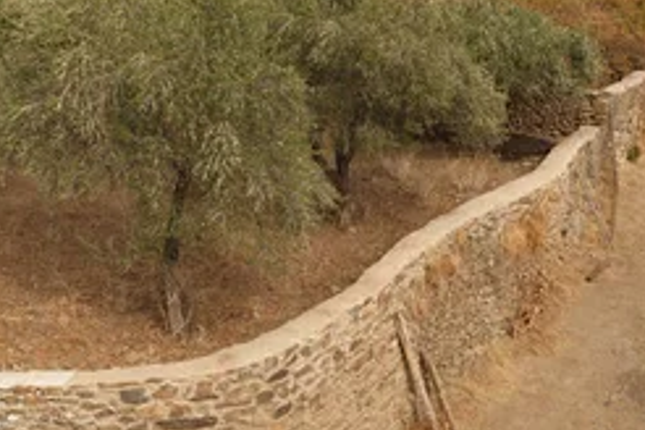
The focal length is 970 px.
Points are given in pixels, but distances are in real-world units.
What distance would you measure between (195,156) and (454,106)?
4844 mm

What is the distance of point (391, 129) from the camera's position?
473 inches

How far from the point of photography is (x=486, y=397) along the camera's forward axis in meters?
10.7

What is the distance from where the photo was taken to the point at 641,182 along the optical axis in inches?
609

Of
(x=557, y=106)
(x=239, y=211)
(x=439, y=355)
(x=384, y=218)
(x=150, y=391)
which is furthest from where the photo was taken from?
(x=557, y=106)

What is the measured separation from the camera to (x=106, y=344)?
9.04m

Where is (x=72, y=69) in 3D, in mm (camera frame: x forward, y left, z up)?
(8168, 2167, 1260)

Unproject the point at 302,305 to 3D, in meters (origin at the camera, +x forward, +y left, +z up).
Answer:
(10.17, 0.22, -0.92)

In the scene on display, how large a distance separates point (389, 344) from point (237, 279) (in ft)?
6.44

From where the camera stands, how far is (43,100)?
8.44 meters

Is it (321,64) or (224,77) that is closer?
(224,77)

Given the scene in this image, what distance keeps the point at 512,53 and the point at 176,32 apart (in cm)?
777

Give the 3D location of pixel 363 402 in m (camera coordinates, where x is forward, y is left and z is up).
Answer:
(9.10, -0.34, -1.68)

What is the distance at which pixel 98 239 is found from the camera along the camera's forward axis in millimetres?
11255

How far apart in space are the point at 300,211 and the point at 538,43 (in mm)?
7538

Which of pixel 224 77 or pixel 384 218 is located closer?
pixel 224 77

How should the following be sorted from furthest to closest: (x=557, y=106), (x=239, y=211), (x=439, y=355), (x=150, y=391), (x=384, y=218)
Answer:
(x=557, y=106) → (x=384, y=218) → (x=439, y=355) → (x=239, y=211) → (x=150, y=391)

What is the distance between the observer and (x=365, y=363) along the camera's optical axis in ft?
29.8

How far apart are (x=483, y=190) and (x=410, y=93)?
291 cm

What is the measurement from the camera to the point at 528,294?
11.9 metres

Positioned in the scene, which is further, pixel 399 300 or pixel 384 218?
pixel 384 218

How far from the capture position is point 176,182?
884 cm

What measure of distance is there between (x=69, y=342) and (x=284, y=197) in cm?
246
